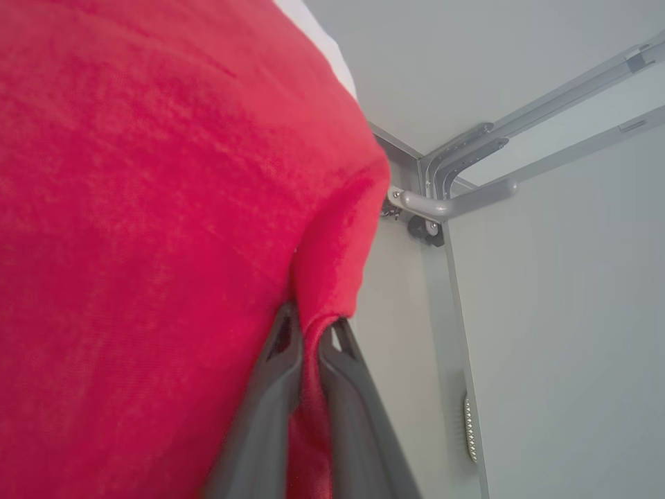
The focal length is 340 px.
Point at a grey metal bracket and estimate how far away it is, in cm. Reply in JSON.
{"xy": [435, 210], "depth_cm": 73.1}
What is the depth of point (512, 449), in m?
0.59
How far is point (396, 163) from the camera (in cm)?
81.9
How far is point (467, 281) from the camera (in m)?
0.69
